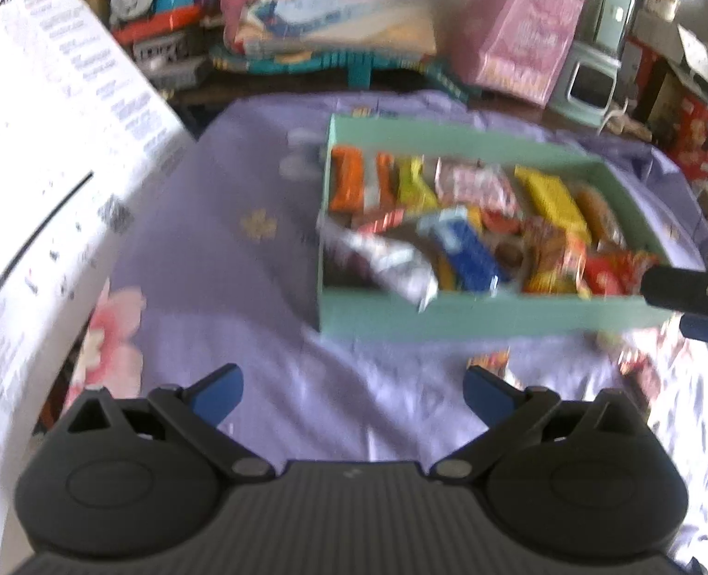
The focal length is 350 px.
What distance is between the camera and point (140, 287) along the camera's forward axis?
0.268m

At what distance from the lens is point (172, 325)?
0.248 m

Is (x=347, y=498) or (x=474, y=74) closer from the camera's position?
(x=347, y=498)

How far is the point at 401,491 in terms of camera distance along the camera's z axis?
0.054 m

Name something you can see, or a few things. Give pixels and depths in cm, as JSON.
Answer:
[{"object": "purple flowered cloth", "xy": [237, 283], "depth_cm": 27.2}]

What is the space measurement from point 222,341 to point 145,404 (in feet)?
0.551

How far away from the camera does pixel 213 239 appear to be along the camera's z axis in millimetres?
298

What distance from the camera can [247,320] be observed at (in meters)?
0.254

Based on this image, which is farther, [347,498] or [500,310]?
[500,310]

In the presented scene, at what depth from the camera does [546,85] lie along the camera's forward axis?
1.698 ft

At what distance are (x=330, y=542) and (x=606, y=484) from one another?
0.171 ft

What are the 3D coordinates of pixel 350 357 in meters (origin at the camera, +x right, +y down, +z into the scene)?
(-0.003, 0.050, 0.242)

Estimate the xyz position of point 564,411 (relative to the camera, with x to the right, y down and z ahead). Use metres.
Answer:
(0.058, 0.034, 0.078)

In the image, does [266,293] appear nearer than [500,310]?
No

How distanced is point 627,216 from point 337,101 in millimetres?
438

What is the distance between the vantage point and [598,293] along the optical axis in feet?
0.909

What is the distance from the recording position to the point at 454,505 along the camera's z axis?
0.163ft

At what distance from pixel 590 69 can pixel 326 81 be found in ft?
1.743
